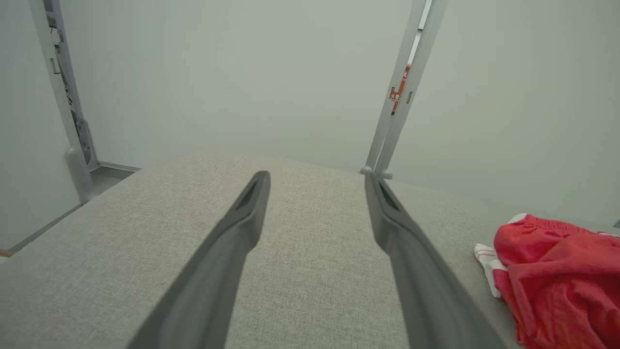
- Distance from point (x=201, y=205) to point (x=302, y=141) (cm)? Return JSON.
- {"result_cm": 50.3}
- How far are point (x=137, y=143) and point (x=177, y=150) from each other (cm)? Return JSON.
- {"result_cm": 14.8}
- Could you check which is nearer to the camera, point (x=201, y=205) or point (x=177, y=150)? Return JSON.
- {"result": "point (x=201, y=205)"}
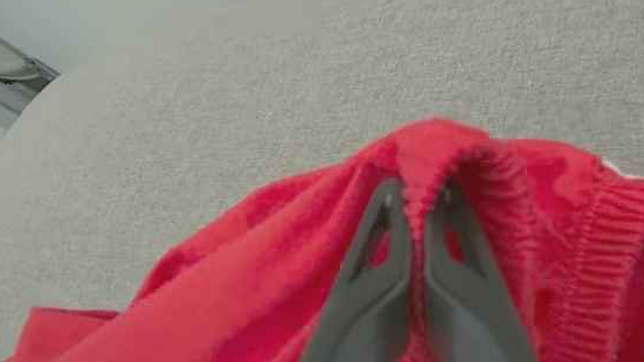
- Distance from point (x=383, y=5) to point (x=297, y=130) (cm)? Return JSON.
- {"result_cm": 8.9}
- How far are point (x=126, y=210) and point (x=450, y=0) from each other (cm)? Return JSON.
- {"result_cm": 21.7}
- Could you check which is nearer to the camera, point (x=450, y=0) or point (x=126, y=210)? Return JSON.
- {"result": "point (x=450, y=0)"}
